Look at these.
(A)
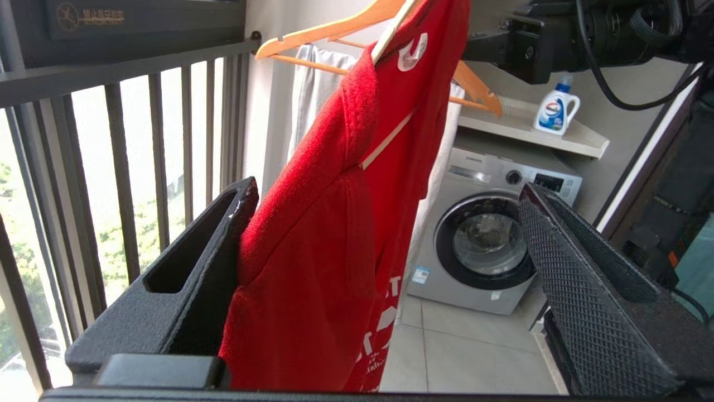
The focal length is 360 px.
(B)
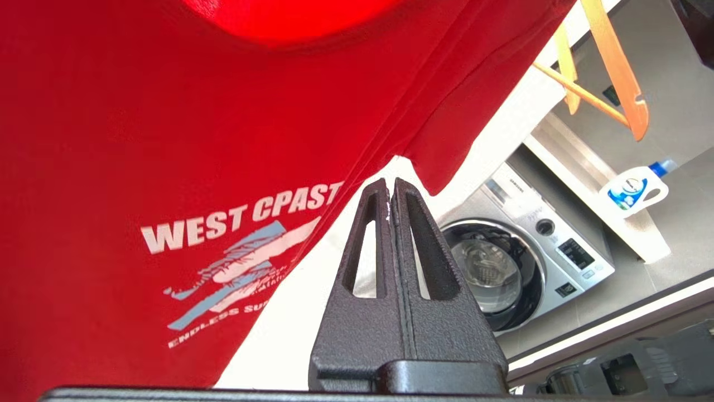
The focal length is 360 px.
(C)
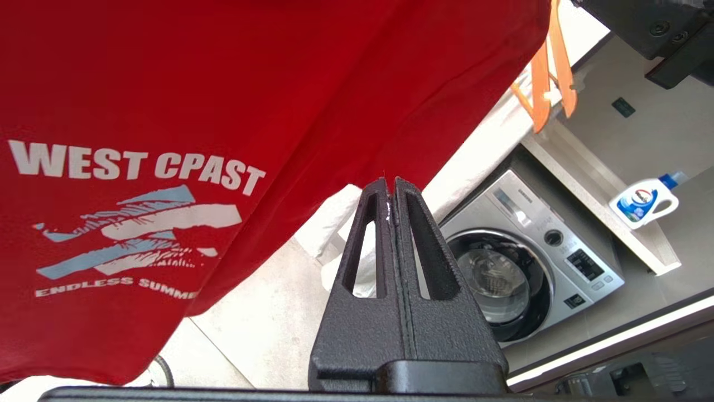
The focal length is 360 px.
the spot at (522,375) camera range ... 147.2 cm
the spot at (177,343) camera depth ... 108.8 cm
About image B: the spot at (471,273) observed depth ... 147.6 cm
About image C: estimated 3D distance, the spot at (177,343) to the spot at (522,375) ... 129.9 cm
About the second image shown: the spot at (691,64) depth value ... 130.2 cm
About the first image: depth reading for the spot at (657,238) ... 51.6 cm
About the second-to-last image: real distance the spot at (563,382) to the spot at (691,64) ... 145.8 cm
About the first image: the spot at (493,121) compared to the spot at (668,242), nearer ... the spot at (668,242)
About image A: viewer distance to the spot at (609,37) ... 32.8 cm
